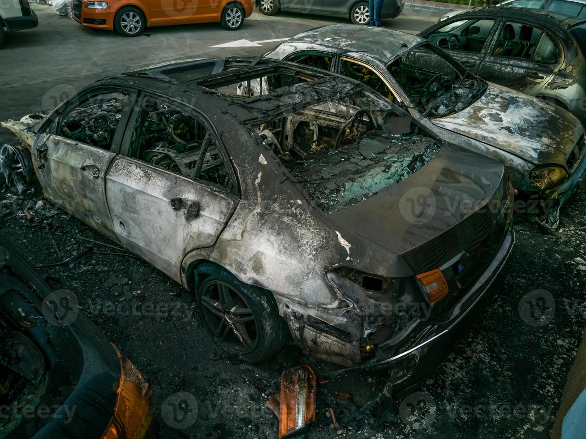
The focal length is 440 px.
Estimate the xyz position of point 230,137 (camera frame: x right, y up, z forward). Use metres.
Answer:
(-0.38, 0.50, 2.69)

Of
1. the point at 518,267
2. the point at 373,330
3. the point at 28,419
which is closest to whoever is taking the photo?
the point at 28,419

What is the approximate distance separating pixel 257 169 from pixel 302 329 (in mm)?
951

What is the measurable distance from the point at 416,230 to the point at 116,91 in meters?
2.52

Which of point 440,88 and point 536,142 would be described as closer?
point 536,142

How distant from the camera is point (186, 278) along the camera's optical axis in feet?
10.0

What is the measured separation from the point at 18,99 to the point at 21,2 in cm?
359

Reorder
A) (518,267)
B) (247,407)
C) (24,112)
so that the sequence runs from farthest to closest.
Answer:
(24,112), (518,267), (247,407)

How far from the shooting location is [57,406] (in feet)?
5.74

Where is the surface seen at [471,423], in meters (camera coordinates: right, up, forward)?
(1.06, -1.21, 2.63)

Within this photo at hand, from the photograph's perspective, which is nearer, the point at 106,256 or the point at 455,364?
the point at 455,364

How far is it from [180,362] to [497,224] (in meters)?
2.27

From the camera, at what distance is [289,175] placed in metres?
2.53

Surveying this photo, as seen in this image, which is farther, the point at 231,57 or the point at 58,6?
the point at 58,6

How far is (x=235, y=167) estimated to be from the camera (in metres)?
2.66

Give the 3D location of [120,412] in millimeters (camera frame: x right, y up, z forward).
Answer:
(-713, -798, 1829)

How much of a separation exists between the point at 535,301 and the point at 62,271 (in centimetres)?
393

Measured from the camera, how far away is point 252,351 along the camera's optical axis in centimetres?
283

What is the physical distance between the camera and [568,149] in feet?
14.1

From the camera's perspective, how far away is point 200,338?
10.5 ft

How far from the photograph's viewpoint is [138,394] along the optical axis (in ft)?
6.45

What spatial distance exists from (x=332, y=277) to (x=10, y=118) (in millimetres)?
5998

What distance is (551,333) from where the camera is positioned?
328 cm
